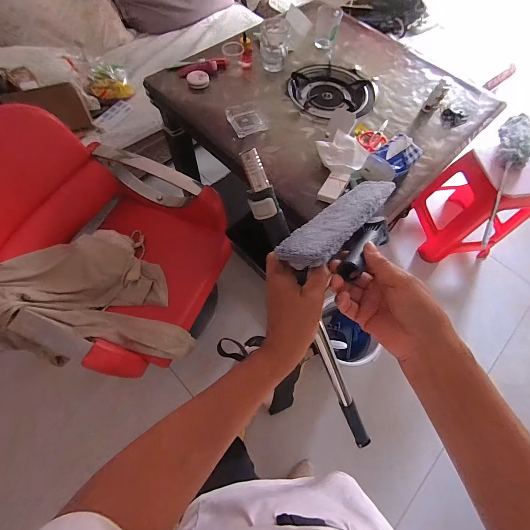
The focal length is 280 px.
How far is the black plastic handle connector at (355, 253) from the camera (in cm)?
31.2
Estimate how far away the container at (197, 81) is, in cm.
92.9
